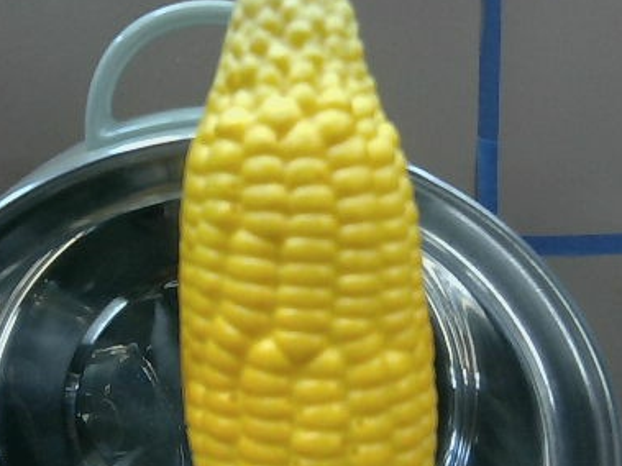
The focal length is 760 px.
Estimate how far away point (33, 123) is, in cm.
33.0
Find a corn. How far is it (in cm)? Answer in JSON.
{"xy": [307, 342], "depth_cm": 11.5}
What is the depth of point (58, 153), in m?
0.333
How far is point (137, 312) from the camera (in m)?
0.317
